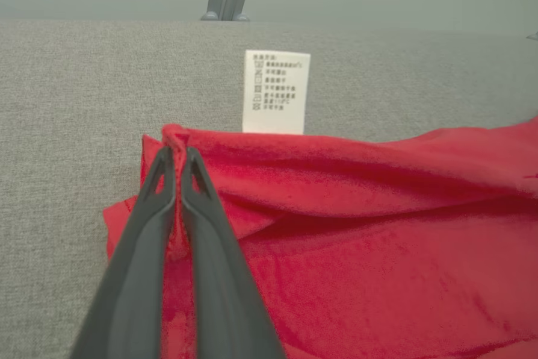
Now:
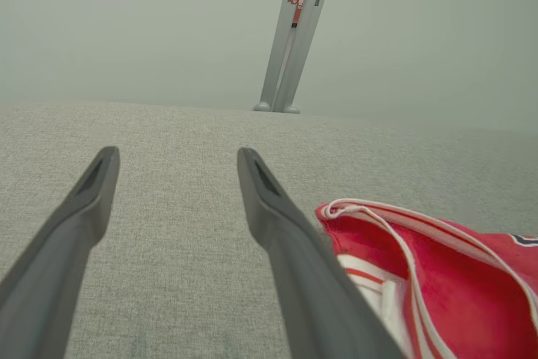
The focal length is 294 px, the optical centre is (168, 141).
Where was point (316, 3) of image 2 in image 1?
out of view
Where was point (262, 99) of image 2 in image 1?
[209, 8]
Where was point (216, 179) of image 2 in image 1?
[170, 112]
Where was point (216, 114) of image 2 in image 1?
[161, 27]
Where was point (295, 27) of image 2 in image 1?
out of view
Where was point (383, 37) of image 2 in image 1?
out of view
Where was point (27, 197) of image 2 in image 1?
out of view
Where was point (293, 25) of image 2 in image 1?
out of view
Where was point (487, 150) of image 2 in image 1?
[446, 53]
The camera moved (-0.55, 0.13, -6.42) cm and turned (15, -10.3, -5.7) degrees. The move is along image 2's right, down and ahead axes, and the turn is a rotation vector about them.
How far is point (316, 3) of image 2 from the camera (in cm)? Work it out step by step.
Match in image 1: out of view, so can't triangulate
Depth ≈ 57.8 cm
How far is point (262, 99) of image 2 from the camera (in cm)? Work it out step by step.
Match in image 1: (209, 8)
Lens distortion: small
Without the rotation = (209, 8) rotated by (-15, 10.3, 5.7) degrees = (269, 96)
Disparity in x = 269 - 262 = 7 px, too small to triangulate
Depth ≈ 70.4 cm
